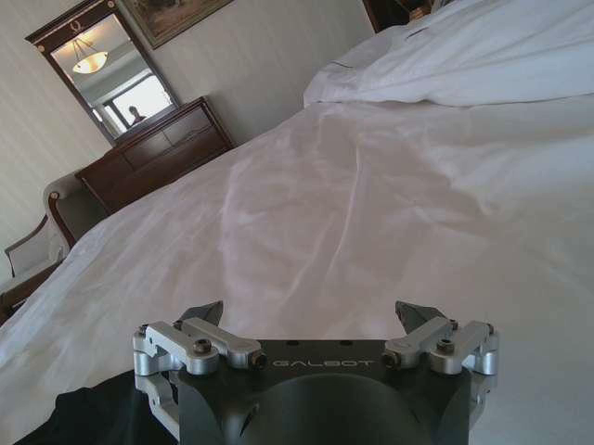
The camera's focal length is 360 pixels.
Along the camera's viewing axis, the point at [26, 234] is 3.38 m out.
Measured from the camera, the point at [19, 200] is 3.27 m away.
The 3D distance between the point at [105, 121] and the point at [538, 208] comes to 3.49 m.
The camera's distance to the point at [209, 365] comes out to 0.12 m.
